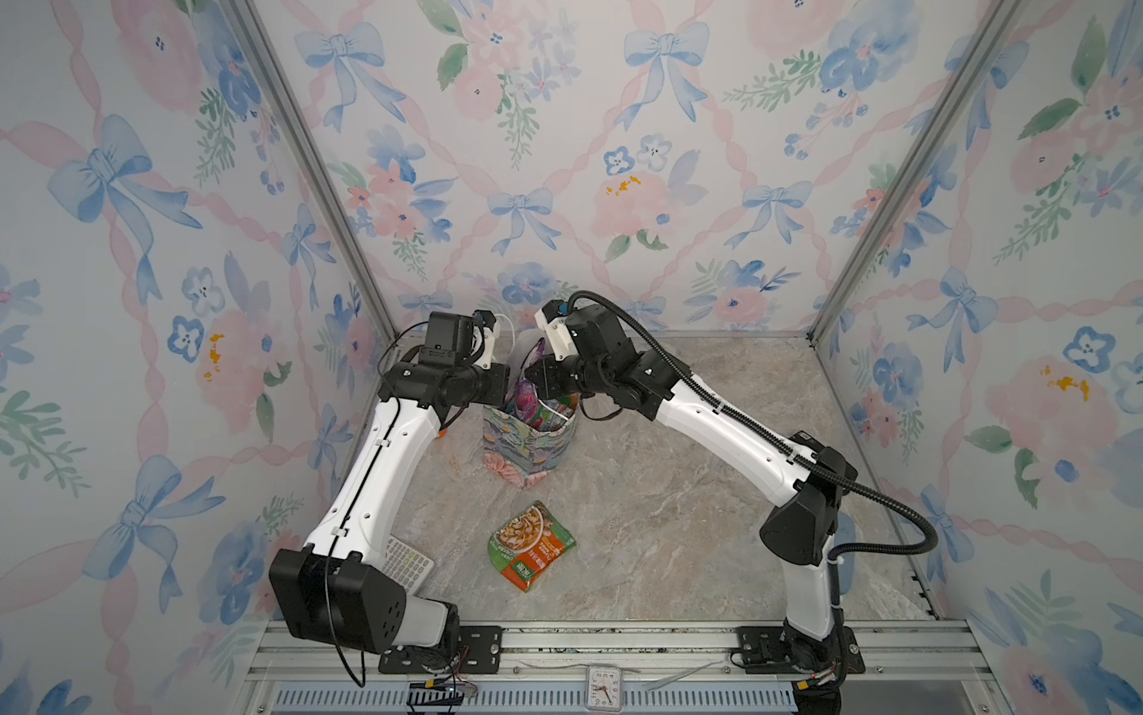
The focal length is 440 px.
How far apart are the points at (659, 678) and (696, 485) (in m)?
0.366
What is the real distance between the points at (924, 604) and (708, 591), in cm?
39.5
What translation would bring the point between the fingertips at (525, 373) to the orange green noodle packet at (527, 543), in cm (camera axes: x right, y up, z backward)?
-0.9, -32.8, -10.3
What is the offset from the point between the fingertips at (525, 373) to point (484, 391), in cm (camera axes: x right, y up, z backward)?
-5.5, -3.0, 7.1
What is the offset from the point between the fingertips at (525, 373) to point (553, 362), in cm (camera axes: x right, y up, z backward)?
5.2, 1.5, 9.0
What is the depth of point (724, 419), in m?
0.521
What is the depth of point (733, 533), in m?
0.888
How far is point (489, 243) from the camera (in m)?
1.059
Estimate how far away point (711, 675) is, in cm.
73.8
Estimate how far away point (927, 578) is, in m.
0.876
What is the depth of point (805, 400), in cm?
109.7
